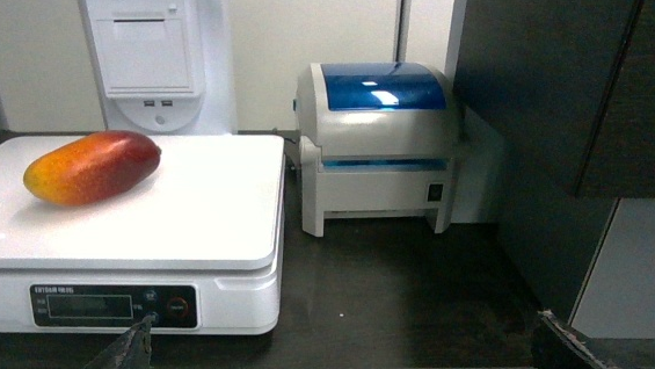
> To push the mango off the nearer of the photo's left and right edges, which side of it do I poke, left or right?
right
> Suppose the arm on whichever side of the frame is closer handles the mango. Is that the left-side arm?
yes
